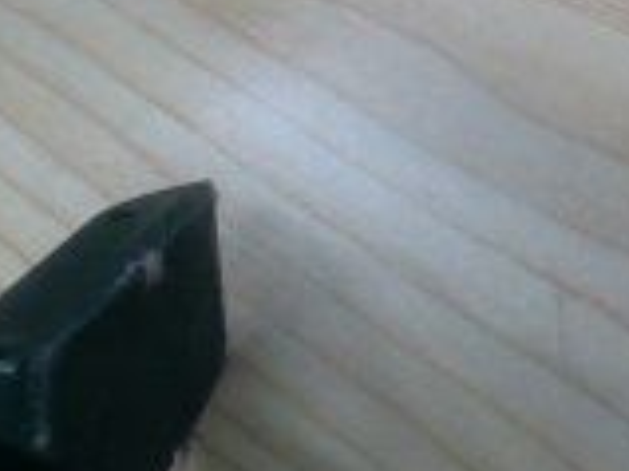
the spot at pixel [417, 385] camera distance: 133 mm
distance from camera to the spot at pixel [543, 409]: 128 mm
the spot at pixel [53, 89] distance from viewpoint: 171 mm
camera depth of the spot at pixel [259, 302]: 144 mm
estimated depth of the spot at pixel [13, 267]: 156 mm
further back: the spot at pixel [136, 421] or the spot at pixel [492, 156]: The spot at pixel [492, 156]
